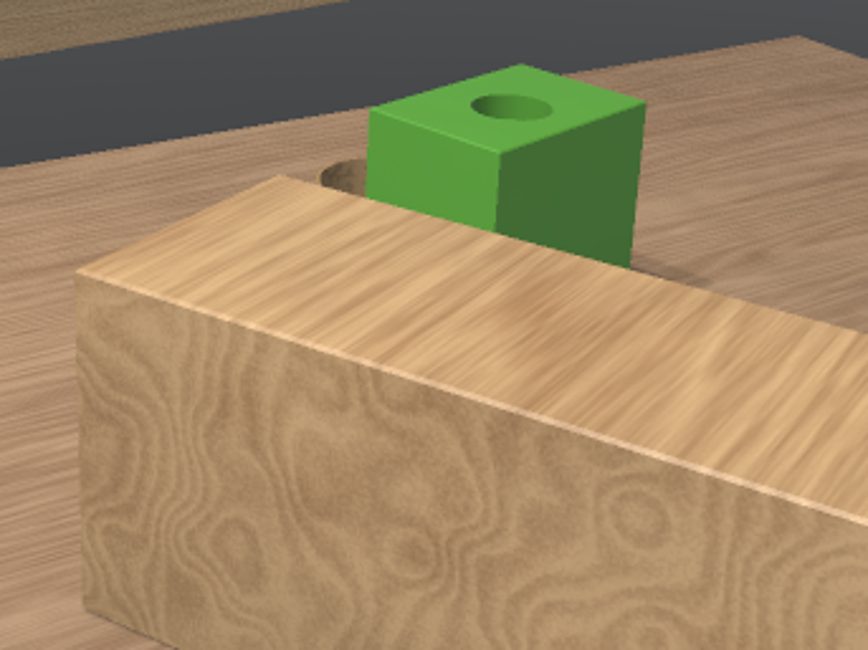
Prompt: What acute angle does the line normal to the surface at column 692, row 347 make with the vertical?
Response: 0 degrees

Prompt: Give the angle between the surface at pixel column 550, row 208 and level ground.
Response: 90 degrees

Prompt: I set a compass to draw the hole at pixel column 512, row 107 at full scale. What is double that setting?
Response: 0.9 in

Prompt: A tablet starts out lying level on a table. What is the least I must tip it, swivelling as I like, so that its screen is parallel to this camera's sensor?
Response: 65 degrees

